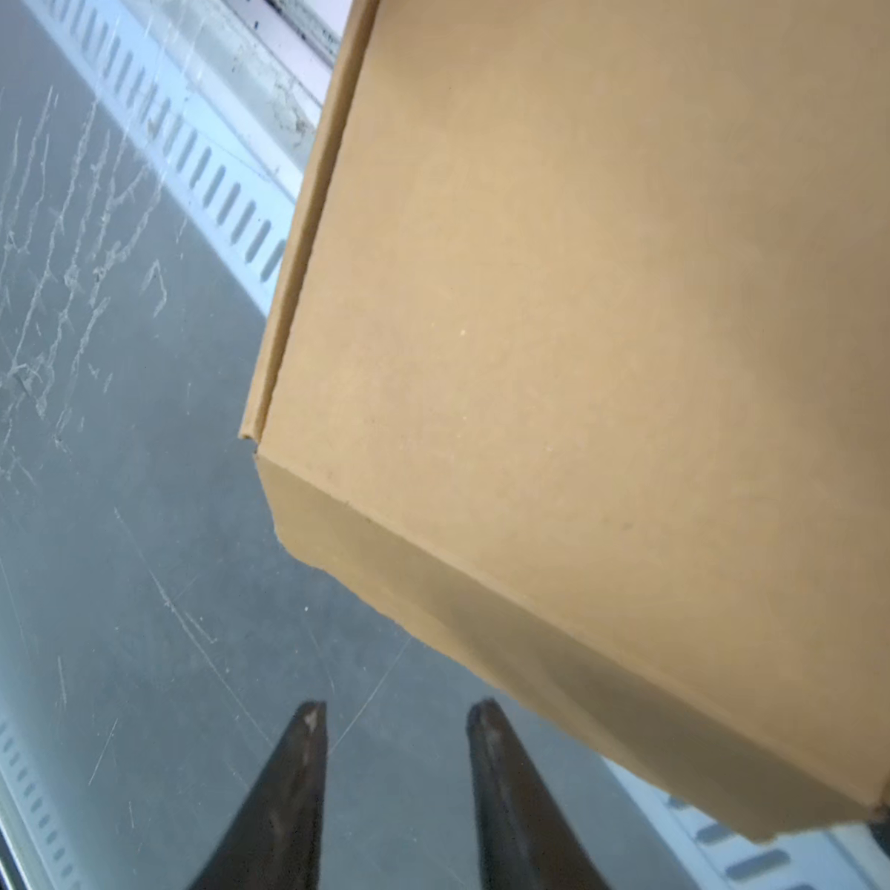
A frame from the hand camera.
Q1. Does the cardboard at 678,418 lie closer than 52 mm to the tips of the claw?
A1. no

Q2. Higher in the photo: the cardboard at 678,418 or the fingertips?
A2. the cardboard at 678,418

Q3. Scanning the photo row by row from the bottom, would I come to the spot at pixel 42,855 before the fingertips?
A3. yes

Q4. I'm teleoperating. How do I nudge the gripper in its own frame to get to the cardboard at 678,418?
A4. right by 53 mm, up by 50 mm and forward by 24 mm

